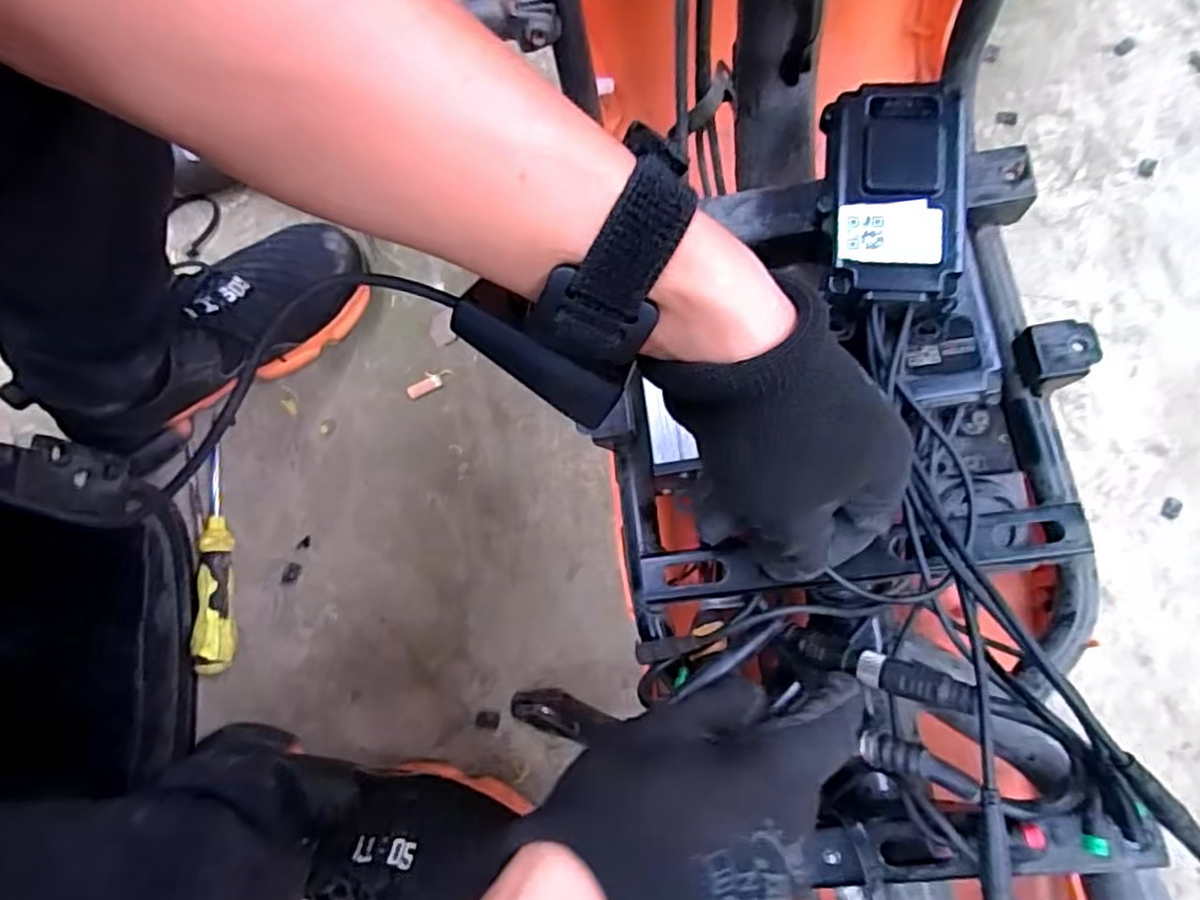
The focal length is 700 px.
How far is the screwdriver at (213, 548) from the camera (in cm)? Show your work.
Edge pixels: (217, 447), (216, 676)
True size across the line of sight ≈ 18.3 cm
Size in pixels = √((217 − 216)² + (676 − 447)²) = 229 px
Distance from the camera = focal length × true size / size in pixels = 700 × 18.3 / 229 = 55.9 cm
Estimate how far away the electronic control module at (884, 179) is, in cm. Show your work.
Edge pixels: (890, 84), (900, 301)
True size across the line of sight ≈ 10.0 cm
Size in pixels = √((900 − 890)² + (301 − 84)²) = 217 px
Distance from the camera = focal length × true size / size in pixels = 700 × 10.0 / 217 = 32.3 cm
